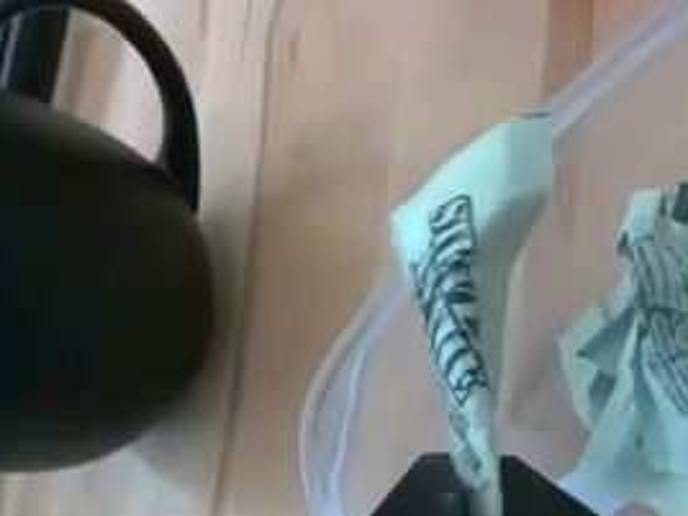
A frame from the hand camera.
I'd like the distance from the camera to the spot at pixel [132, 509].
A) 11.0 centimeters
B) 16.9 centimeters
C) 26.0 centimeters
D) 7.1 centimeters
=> C)
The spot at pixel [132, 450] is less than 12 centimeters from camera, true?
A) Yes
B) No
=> B)
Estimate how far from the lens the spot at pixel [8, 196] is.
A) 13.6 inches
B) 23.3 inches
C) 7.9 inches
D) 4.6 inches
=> C)
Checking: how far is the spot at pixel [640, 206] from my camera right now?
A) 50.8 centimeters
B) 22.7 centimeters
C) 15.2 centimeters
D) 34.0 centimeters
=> C)
